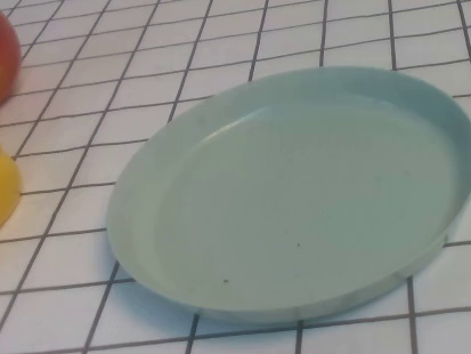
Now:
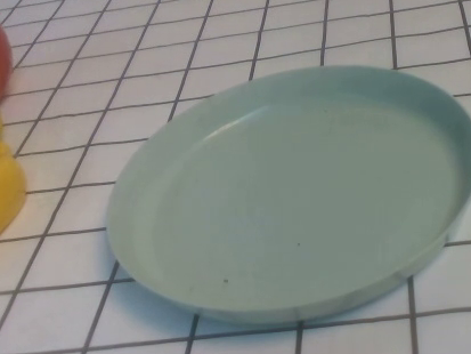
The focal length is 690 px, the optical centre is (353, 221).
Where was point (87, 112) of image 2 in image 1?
[87, 113]
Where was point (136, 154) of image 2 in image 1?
[136, 155]
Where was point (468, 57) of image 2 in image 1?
[466, 58]
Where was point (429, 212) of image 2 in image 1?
[428, 213]
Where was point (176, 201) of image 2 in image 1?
[176, 201]
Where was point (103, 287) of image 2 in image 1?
[103, 287]
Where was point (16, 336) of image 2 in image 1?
[16, 336]
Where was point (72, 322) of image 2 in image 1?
[72, 322]
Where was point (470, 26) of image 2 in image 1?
[469, 27]
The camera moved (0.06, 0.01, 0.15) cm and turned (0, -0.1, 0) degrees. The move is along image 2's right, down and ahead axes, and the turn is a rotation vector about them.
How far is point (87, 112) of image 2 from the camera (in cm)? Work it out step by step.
Match in image 1: (87, 113)
Lens distortion: small
With the camera's turn undone = (87, 113) rotated by (0, 0.1, 0) degrees = (88, 113)
Parallax in x = 88 − 87 = 1 px, too small to triangulate
Depth by eye ≈ 50.6 cm
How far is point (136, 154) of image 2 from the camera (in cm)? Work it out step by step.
Match in image 1: (136, 155)
Lens distortion: small
With the camera's turn undone = (136, 155) rotated by (0, 0.1, 0) degrees = (137, 155)
Parallax in x = 137 − 136 = 1 px, too small to triangulate
Depth by eye ≈ 39.9 cm
